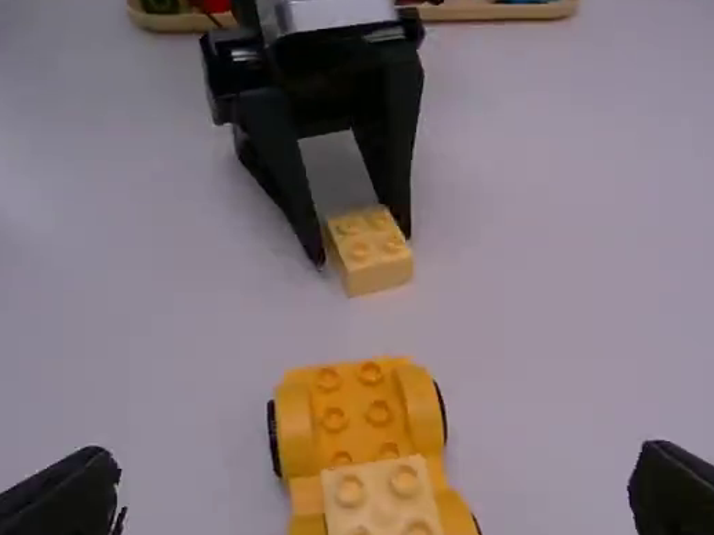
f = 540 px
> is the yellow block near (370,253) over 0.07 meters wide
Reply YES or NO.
NO
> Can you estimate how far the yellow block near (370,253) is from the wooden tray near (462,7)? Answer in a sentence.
The distance of the wooden tray near (462,7) from the yellow block near (370,253) is about 0.294 meters.
